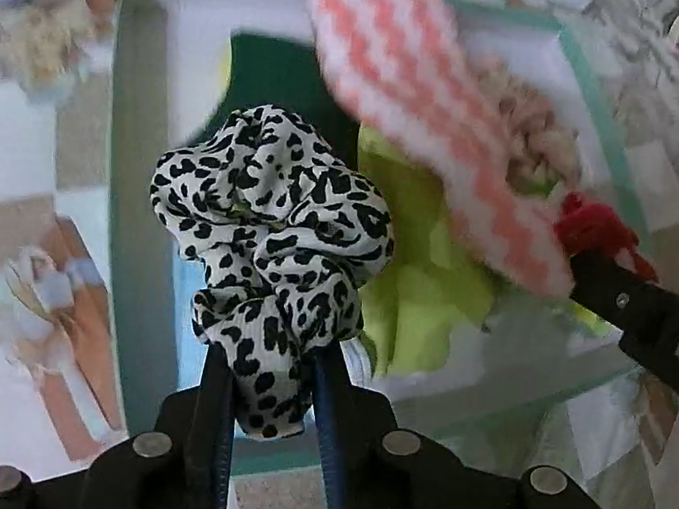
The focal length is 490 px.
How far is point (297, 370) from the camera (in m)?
0.102
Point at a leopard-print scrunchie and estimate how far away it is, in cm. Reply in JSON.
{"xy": [285, 228], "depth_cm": 12.2}
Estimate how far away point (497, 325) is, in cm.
22.1
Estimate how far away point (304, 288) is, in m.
0.110
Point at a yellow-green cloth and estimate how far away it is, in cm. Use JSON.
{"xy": [431, 289], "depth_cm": 18.9}
